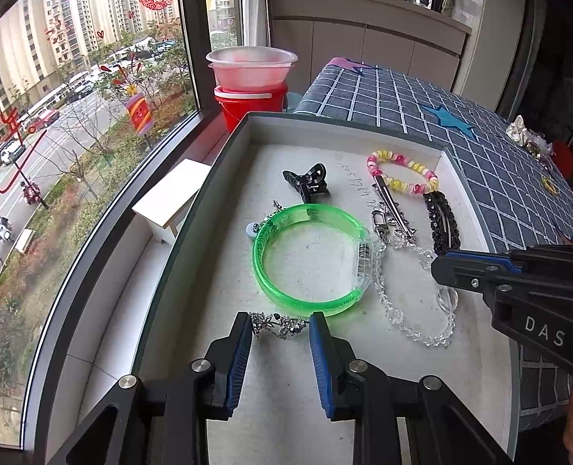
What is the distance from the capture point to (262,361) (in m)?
0.119

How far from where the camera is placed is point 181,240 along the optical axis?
0.131m

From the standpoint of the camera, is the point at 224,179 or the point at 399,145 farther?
the point at 399,145

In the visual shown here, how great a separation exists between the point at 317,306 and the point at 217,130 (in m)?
1.292

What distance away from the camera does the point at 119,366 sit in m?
0.567

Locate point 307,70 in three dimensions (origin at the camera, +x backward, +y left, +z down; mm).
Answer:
(-1296, -132, -1016)

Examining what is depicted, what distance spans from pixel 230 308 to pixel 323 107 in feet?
0.965

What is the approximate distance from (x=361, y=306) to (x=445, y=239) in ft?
0.304

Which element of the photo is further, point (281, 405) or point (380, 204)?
point (380, 204)

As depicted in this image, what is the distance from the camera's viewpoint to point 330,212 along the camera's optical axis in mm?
169

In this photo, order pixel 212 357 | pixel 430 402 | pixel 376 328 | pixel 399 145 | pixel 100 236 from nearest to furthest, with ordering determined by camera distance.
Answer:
pixel 430 402 → pixel 212 357 → pixel 376 328 → pixel 399 145 → pixel 100 236

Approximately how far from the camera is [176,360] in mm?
115

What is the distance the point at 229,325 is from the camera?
5.18 inches

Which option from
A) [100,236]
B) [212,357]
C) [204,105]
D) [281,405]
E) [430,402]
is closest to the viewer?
[430,402]

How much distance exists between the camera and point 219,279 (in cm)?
15.0

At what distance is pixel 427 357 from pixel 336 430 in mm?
70

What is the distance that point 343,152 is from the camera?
235 millimetres

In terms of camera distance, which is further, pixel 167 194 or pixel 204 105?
pixel 204 105

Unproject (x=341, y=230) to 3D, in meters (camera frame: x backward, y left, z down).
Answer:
(-0.172, -0.039, -0.002)

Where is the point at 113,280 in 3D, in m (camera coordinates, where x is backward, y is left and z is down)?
(-0.675, 0.587, 0.150)

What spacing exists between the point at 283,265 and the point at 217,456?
0.123m

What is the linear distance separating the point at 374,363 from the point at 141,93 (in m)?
1.026

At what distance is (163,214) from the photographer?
68.2 cm
